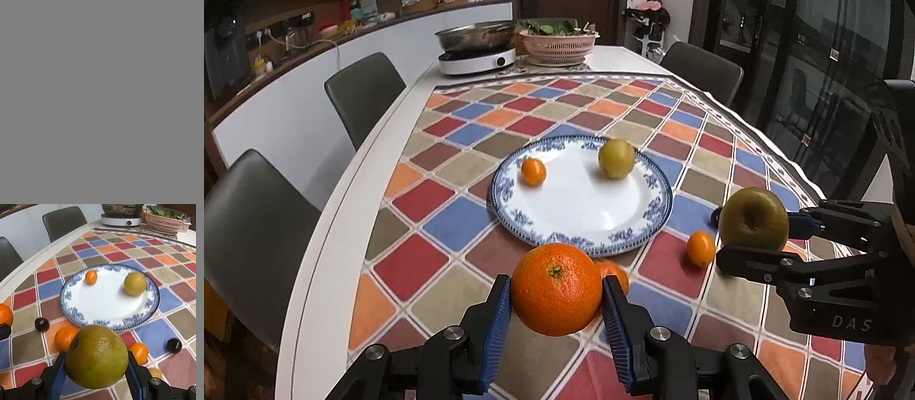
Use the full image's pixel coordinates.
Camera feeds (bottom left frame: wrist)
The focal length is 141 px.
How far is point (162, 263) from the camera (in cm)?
38.5
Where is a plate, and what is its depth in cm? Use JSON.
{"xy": [100, 303], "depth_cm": 28.9}
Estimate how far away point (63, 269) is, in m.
0.400
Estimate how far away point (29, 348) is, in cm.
23.6
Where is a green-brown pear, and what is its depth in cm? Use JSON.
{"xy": [96, 357], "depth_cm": 8.4}
